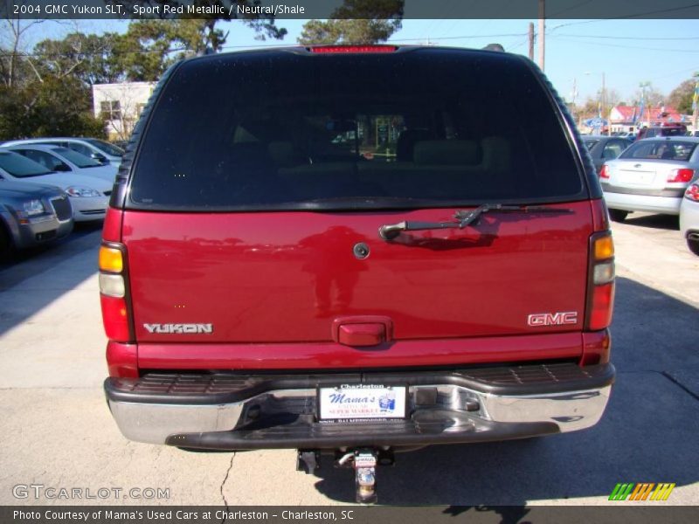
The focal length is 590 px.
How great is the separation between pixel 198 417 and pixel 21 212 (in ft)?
22.7

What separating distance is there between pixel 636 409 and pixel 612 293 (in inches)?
67.3

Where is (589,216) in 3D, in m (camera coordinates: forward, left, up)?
(2.38, -0.97, 0.19)

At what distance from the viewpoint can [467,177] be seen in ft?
7.94

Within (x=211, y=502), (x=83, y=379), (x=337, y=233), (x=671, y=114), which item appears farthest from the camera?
(x=671, y=114)

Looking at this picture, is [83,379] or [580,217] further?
[83,379]

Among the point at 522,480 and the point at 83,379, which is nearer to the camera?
the point at 522,480

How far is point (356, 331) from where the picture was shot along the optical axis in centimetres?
234

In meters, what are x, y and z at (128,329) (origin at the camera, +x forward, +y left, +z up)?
(2.38, 0.89, -0.27)

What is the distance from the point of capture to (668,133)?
1076 inches

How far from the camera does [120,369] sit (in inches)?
95.6

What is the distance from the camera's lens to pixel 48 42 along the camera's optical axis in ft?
132

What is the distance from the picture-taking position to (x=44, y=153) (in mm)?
12109

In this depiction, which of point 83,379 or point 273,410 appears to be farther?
point 83,379

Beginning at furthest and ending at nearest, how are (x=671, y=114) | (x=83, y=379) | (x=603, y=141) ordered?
(x=671, y=114) → (x=603, y=141) → (x=83, y=379)

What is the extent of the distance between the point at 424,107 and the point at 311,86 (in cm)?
52

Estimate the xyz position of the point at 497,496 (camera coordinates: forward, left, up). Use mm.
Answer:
(2932, -738, -1168)

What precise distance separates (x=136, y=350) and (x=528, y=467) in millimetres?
2133

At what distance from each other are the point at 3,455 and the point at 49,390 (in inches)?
34.6

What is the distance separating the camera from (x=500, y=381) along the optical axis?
236 centimetres

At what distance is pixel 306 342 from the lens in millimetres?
2379

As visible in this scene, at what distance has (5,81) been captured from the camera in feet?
95.9

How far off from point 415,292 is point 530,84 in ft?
3.65
